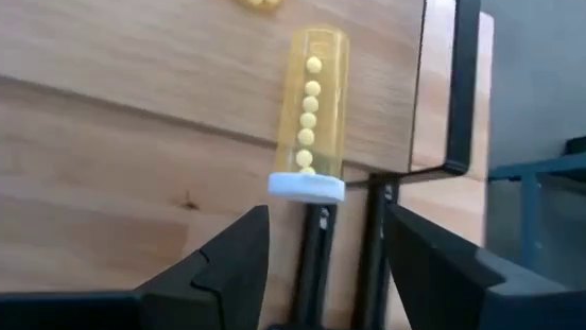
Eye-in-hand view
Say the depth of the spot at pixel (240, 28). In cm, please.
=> 13.6 centimetres
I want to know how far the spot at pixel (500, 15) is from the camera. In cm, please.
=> 152.9 centimetres
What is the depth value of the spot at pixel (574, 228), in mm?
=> 1290 millimetres
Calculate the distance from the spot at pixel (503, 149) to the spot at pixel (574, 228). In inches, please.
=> 15.4 inches
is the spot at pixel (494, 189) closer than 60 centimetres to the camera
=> no
